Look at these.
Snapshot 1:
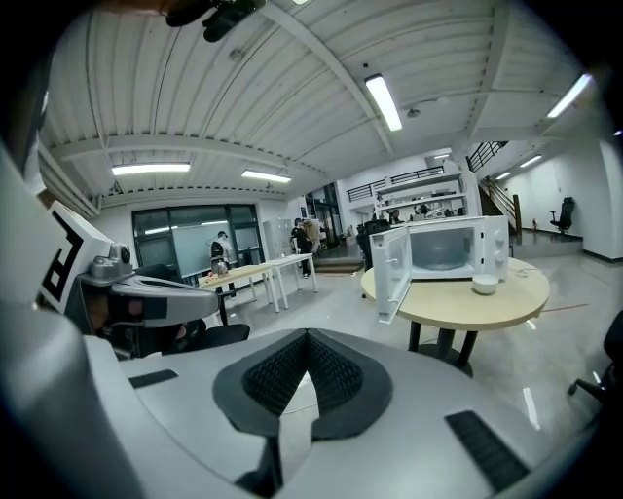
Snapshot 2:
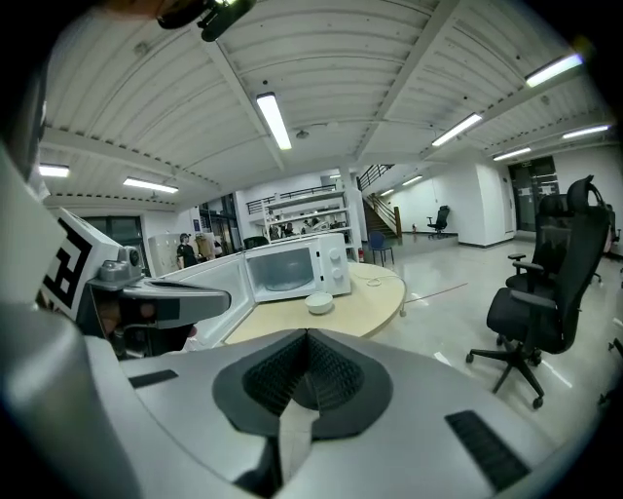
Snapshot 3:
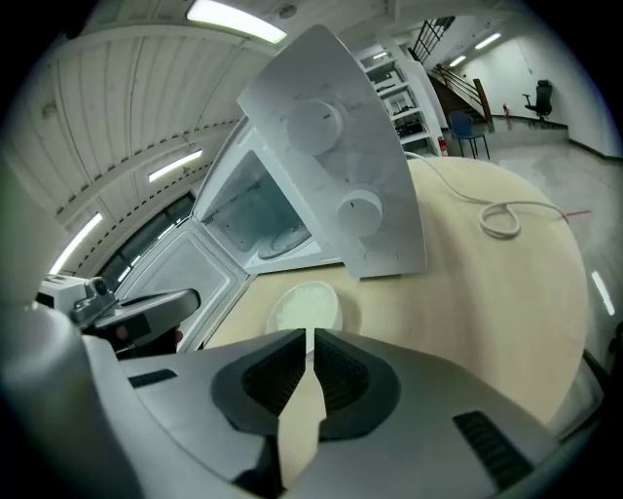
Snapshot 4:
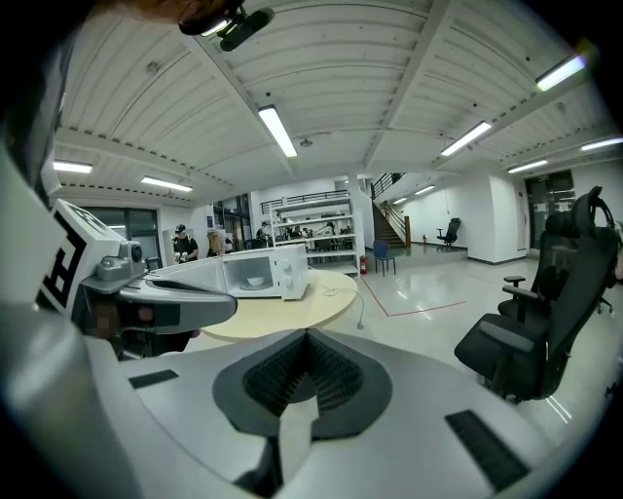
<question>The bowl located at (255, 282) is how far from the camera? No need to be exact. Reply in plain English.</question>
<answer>Roughly 81 cm from the viewpoint.</answer>
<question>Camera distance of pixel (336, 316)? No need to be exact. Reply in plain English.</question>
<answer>54 cm, roughly.</answer>
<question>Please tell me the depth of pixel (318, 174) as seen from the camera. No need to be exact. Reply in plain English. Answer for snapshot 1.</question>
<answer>About 390 cm from the camera.</answer>
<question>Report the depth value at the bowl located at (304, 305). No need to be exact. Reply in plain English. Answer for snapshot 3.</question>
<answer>That's 18 cm.</answer>
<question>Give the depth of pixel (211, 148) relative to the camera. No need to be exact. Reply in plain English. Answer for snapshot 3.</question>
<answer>Estimated at 300 cm.</answer>
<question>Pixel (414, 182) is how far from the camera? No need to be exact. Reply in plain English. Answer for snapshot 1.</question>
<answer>Pixel (414, 182) sits about 248 cm away.</answer>
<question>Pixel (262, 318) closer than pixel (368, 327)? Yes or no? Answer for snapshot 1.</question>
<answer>no</answer>
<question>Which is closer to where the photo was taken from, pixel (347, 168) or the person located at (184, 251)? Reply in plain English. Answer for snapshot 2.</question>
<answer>It looks like the person located at (184, 251) is nearer.</answer>
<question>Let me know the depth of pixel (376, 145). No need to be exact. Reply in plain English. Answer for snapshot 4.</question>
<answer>Depth: 244 cm.</answer>
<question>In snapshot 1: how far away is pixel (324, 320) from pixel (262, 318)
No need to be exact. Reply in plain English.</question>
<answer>They're about 102 cm apart.</answer>
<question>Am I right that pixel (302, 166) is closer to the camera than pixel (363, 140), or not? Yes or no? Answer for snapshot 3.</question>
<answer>no</answer>
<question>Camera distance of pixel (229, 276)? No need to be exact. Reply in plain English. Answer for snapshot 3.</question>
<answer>Around 39 cm.</answer>
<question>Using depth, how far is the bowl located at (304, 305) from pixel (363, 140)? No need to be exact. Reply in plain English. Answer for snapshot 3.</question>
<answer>My estimate is 18 cm.</answer>
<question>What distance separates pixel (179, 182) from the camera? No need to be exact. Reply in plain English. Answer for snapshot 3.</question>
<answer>319 cm or so.</answer>
